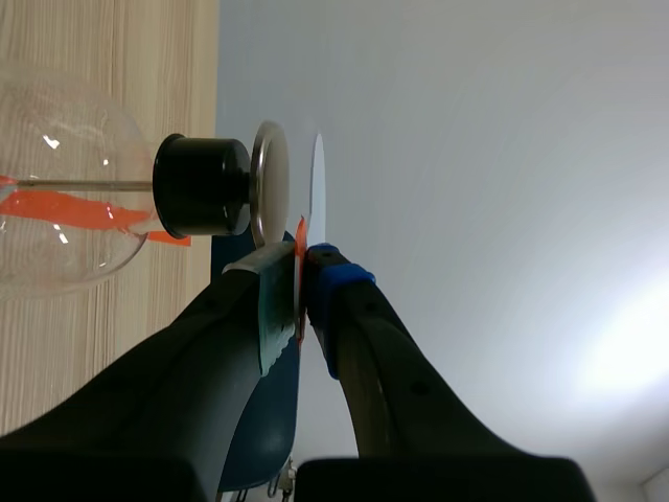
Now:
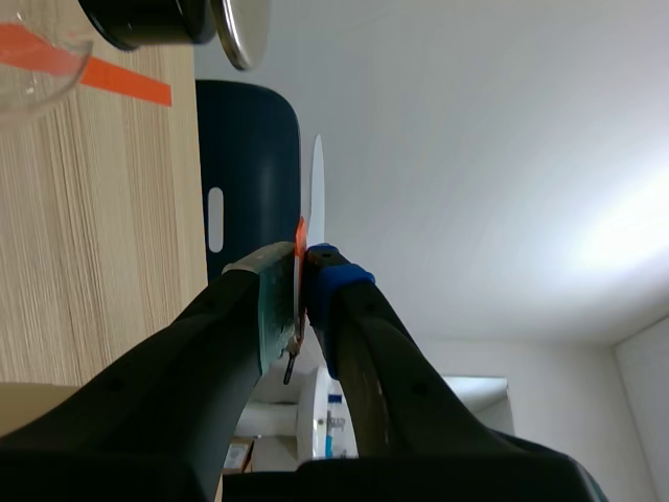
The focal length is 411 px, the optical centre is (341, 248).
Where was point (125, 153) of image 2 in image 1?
[147, 289]
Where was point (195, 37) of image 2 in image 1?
[232, 230]
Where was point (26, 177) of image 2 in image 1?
[65, 315]
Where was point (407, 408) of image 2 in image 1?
on the gripper
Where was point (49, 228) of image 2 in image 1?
[74, 361]
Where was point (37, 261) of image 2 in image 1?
[58, 393]
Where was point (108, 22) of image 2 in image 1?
[176, 226]
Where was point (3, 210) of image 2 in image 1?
[41, 346]
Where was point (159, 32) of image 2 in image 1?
[210, 231]
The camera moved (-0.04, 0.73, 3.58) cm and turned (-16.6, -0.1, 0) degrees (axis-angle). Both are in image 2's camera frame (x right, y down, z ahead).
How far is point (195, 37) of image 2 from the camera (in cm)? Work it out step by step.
Same point in image 1: (232, 230)
Lens distortion: small
Without the rotation = (232, 230) rotated by (16.6, 0.1, 0) degrees = (227, 106)
Disparity in y = 106 - 37 = 69 px
Pixels from centre = 106 - 248 = -142 px
Depth = (focal length * move down - pixels from centre * move ahead) / disparity = (411 * 0.73 - (-142) * 3.58) / 69 = (300.03 - (-508.36)) / 69 = 808.39 / 69 = 11.7 cm
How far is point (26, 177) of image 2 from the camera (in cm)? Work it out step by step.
Same point in image 1: (65, 315)
Lens distortion: small
Without the rotation = (65, 315) rotated by (16.6, 0.1, 0) degrees = (67, 195)
Disparity in x = 67 - 26 = 41 px
Pixels from centre = 67 - 341 = -274 px
Depth = (focal length * move right - pixels from centre * move ahead) / disparity = (411 * (-0.04) - (-274) * 3.58) / 41 = (-16.44 - (-980.92)) / 41 = 964.48 / 41 = 23.5 cm
